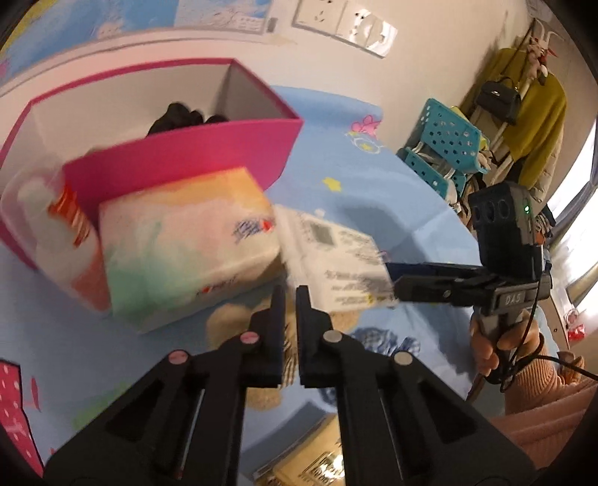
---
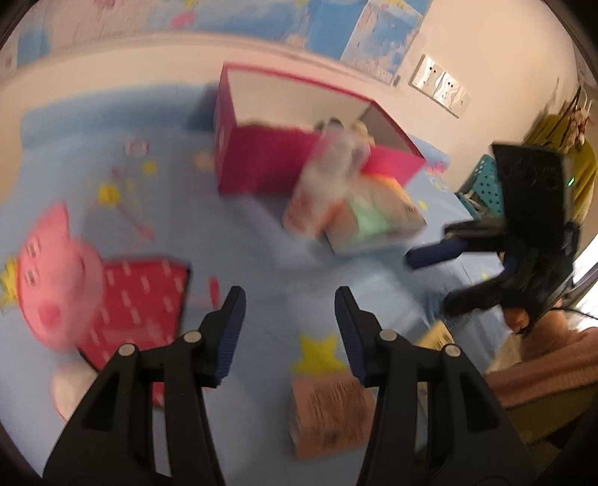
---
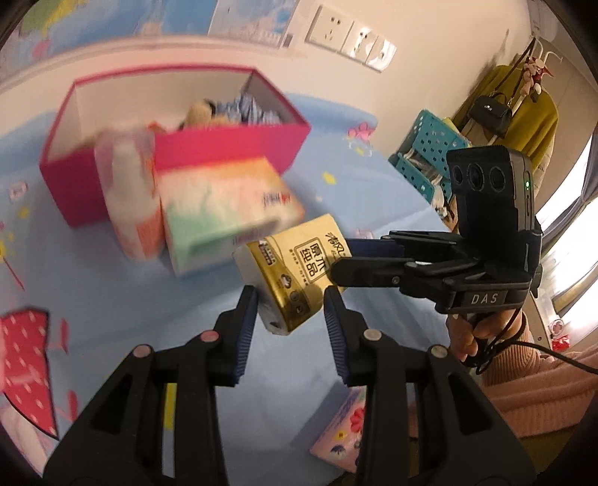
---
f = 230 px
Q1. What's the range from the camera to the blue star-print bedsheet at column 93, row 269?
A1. 15.2 cm.

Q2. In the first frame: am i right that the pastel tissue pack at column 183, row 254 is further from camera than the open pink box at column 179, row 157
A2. Nope.

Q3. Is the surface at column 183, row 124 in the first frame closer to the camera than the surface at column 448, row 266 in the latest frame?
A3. Nope.

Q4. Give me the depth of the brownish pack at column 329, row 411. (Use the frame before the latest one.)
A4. 12.4 cm.

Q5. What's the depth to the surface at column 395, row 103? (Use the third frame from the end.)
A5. 52.5 cm.

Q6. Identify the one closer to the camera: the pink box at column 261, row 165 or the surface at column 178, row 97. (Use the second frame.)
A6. The pink box at column 261, row 165.

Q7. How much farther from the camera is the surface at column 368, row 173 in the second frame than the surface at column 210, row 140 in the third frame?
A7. 7.9 cm.

